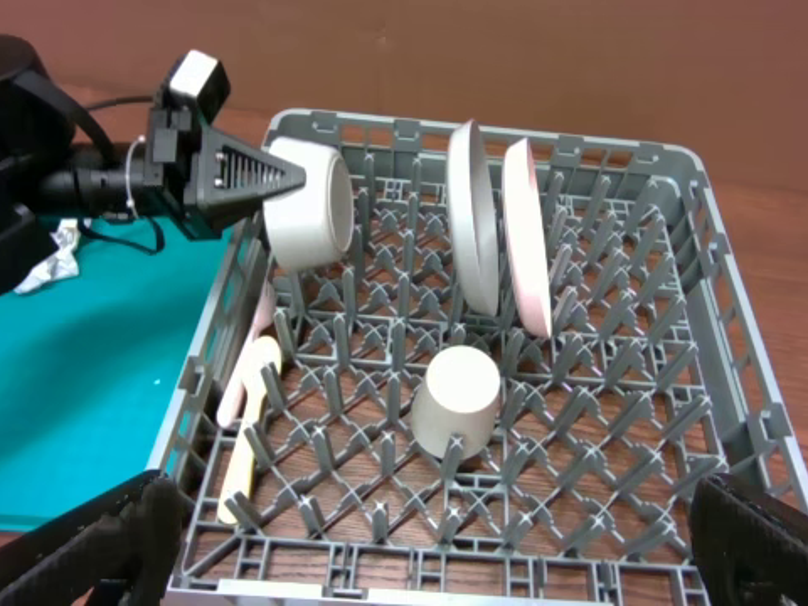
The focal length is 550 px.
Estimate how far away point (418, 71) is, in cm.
69.3
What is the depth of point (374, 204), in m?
0.657
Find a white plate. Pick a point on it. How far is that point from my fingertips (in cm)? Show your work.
Where the fingertips would meet: pixel (433, 501), depth ~ 9.5 cm
White plate: pixel (470, 207), depth ~ 42.8 cm
Ahead = object depth - fingertip depth = 42.8 - 9.5 = 33.3 cm
Right of the fingertips ~ 2.8 cm
Down from the fingertips ~ -10.8 cm
Distance = sqrt(ahead**2 + right**2 + down**2) = sqrt(33.3**2 + 2.8**2 + (-10.8)**2) = 35.1 cm
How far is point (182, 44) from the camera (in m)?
0.706
